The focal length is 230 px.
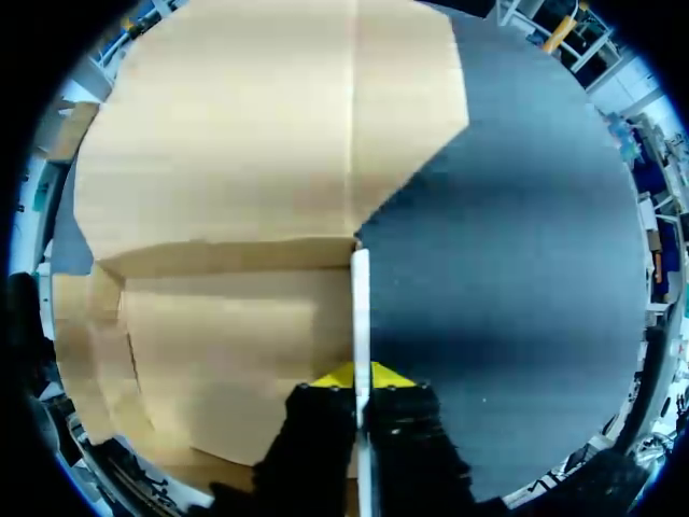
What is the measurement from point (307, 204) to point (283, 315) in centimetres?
5.9

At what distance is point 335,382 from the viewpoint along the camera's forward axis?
8.2 cm

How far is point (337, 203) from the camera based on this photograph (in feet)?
0.374

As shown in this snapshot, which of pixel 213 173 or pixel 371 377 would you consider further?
pixel 213 173

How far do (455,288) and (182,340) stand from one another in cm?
17.2

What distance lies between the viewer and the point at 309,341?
11.0 centimetres

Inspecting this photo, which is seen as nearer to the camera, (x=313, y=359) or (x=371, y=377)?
(x=371, y=377)

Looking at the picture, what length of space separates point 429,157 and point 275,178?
0.301ft

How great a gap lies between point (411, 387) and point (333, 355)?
0.156 ft

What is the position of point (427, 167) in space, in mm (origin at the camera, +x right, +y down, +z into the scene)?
(40, -65, 119)

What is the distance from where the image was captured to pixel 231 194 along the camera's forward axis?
112mm

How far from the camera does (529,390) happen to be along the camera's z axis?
114mm

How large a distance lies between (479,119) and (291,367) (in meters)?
0.212

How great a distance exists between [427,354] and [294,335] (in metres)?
0.071

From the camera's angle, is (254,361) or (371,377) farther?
(254,361)

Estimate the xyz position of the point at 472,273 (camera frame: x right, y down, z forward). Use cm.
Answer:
(6.3, -0.2, 11.7)

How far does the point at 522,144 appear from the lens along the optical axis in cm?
12.3

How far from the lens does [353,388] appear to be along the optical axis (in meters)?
0.079

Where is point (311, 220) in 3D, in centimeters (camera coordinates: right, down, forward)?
(-2.5, -2.9, 11.3)

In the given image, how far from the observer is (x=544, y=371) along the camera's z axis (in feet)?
0.376

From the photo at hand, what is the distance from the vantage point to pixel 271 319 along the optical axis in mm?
108
